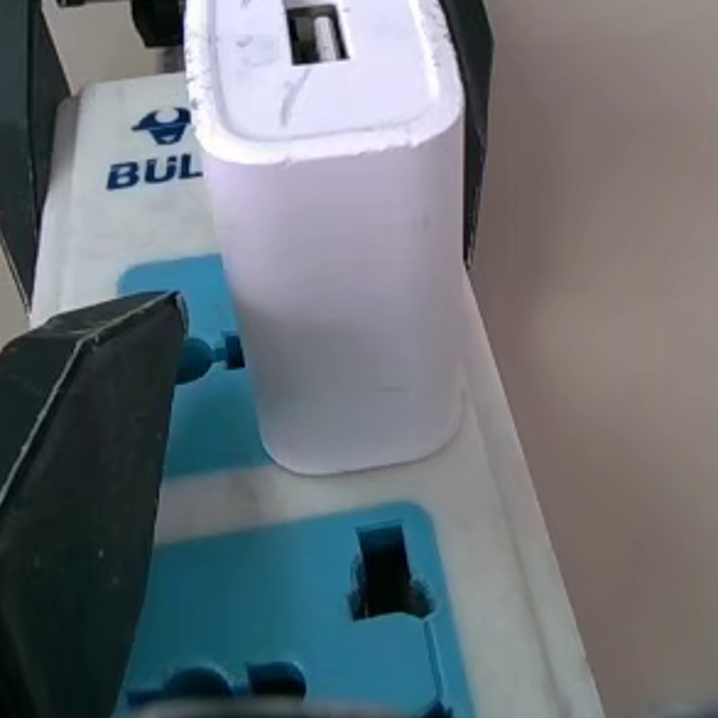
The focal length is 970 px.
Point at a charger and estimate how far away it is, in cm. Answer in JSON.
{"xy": [339, 207], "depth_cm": 8.9}
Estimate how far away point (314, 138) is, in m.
0.087
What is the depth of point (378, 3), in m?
0.101
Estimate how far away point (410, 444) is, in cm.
10.7
